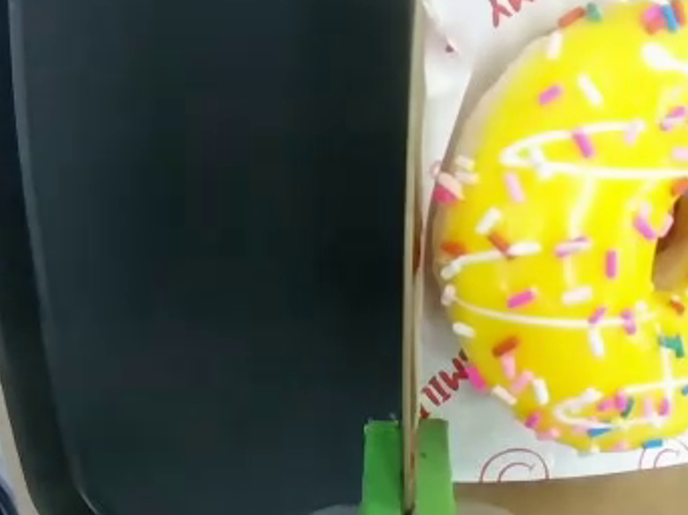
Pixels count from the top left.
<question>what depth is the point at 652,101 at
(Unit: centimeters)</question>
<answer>10.6cm</answer>
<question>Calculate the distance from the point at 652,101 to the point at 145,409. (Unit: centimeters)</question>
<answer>19.3cm</answer>
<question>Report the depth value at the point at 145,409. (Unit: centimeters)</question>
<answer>23.9cm</answer>
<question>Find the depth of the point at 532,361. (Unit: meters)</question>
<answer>0.119m</answer>
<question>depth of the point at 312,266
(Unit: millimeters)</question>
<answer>231mm</answer>
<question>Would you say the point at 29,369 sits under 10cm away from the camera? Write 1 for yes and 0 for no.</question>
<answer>0</answer>
